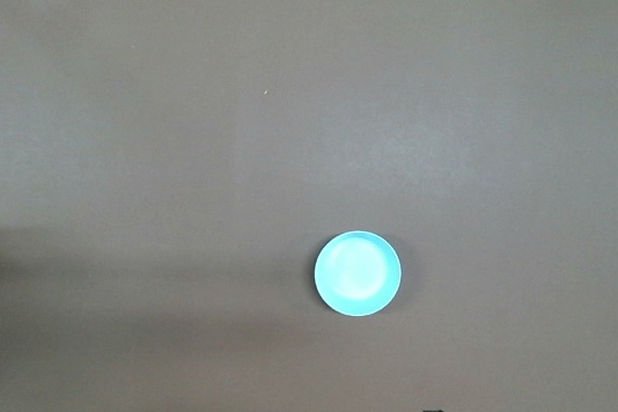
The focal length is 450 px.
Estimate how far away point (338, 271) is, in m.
0.649
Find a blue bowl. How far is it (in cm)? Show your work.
Pixel: (357, 269)
Edges: (315, 273), (401, 273)
Apparent span = 401 - 315 = 86 px
Physical span ~ 12.1 cm
Distance = focal length * physical span / apparent span = 450 * 12.1 / 86 = 63.3 cm
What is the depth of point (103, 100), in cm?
63.6
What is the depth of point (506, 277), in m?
0.663
